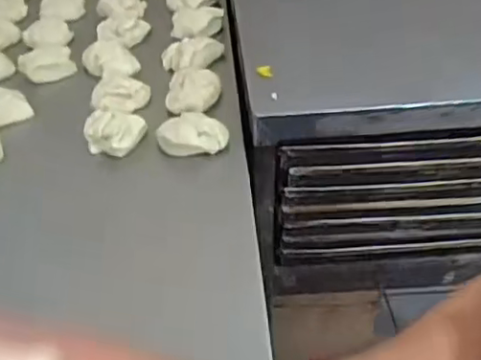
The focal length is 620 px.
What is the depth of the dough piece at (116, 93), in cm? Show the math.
Edge pixels: (92, 90), (150, 96)
True size ~ 10.1 cm
Size in pixels = sqrt((150 - 92)**2 + (96 - 90)**2) = 58 px
Distance from the camera = focal length * true size / size in pixels = 620 * 10.1 / 58 = 108.0 cm
